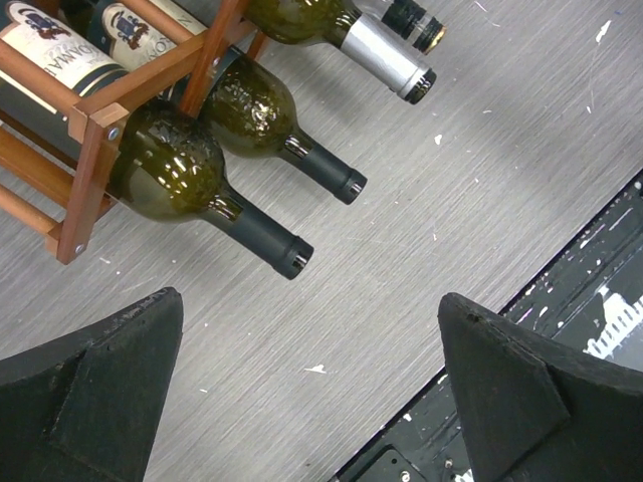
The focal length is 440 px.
Is the gripper currently to the right of the wine bottle at (170,185), so that it must move left? (yes/no)
=> Yes
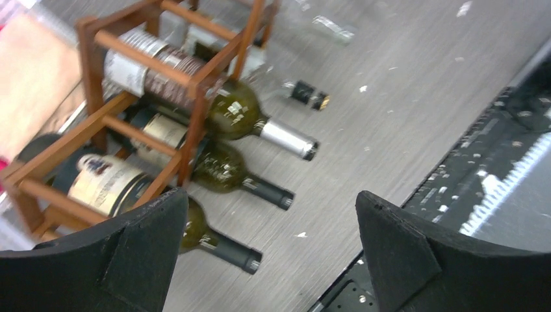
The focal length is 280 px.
Is the gripper currently to the right of the wine rack at (25,194), so that it must move left? (yes/no)
=> Yes
